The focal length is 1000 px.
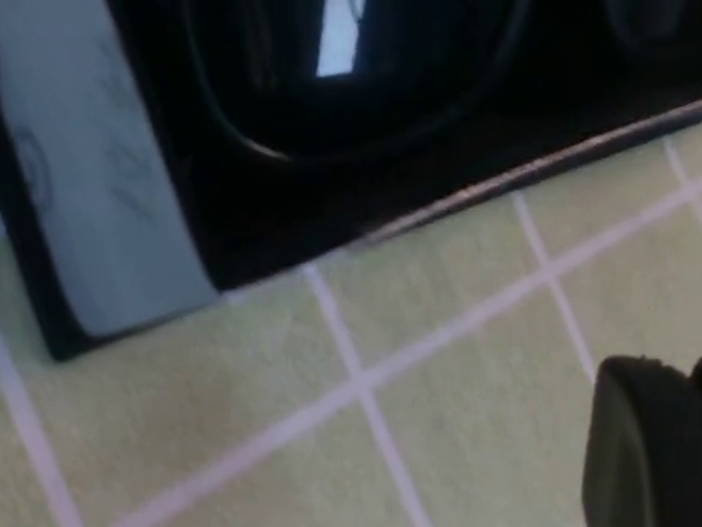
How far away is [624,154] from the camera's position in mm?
184

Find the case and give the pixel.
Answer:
(89,144)

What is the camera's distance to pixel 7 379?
0.378 feet

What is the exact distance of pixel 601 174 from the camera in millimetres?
179

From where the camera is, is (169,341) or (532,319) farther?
(532,319)

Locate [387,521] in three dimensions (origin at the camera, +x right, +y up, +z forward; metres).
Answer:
(0.005, -0.035, 0.138)

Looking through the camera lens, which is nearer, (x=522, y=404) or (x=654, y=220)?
(x=522, y=404)

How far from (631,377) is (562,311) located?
0.057 meters

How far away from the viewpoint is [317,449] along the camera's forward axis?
13.5 centimetres

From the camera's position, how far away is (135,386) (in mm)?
125

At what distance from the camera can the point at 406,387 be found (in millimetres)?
144

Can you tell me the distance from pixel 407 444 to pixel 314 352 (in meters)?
0.019

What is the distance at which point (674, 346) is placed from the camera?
179 millimetres

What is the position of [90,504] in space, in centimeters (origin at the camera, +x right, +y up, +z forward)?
(-3.0, -2.8, 11.8)

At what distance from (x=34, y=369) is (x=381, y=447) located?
48mm

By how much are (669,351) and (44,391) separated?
10.8 centimetres

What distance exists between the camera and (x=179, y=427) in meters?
0.127

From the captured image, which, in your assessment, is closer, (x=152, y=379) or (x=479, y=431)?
(x=152, y=379)
